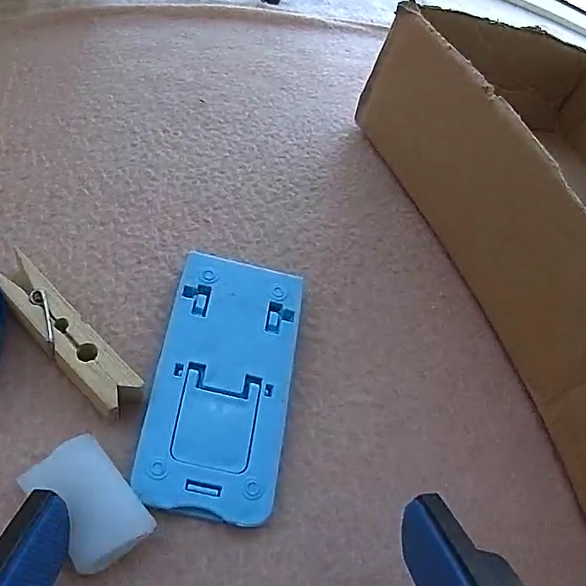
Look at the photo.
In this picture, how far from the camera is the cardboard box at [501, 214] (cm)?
Roughly 15 cm

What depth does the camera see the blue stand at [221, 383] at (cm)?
Roughly 14 cm

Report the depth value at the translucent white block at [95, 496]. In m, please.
Roughly 0.12 m

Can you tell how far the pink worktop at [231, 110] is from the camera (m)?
Roughly 0.21 m

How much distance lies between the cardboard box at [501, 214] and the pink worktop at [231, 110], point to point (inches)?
Roughly 5 in

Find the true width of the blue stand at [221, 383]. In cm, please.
Roughly 4 cm

